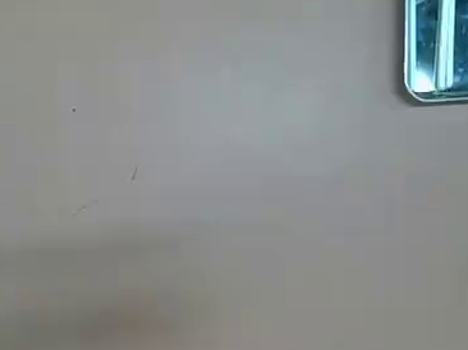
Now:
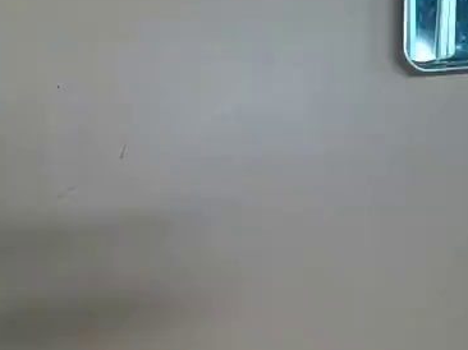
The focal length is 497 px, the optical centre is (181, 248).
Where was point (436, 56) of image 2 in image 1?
[435, 87]
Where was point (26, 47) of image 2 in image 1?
[42, 71]
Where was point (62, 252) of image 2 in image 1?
[71, 268]
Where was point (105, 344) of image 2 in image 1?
out of view
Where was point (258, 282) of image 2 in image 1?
[262, 301]
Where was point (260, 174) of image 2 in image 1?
[265, 196]
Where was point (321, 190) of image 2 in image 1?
[324, 213]
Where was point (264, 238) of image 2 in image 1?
[268, 258]
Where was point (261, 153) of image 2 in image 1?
[266, 177]
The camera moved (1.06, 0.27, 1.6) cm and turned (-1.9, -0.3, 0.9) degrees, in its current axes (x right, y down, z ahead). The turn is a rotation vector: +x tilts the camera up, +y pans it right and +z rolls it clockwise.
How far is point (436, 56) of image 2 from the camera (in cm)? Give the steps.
Same point in image 1: (435, 87)
Lens distortion: small
With the camera's turn undone = (435, 87) rotated by (1.9, 0.3, -0.9) degrees = (439, 64)
Parallax in y = 64 − 56 = 8 px, too small to triangulate
Depth ≈ 52.7 cm
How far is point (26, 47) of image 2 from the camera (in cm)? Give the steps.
Same point in image 1: (42, 71)
Lens distortion: small
With the camera's turn undone = (42, 71) rotated by (1.9, 0.3, -0.9) degrees = (40, 55)
Parallax in x = 40 − 26 = 14 px
Pixels from centre = 40 − 181 = -141 px
Depth = (focal length × move right − pixels from centre × move ahead) ÷ parallax = (497 × 1.06 − (-141) × 1.6) ÷ 14 = (526.82 − (-225.6)) ÷ 14 = 752.42 ÷ 14 = 53.7 cm
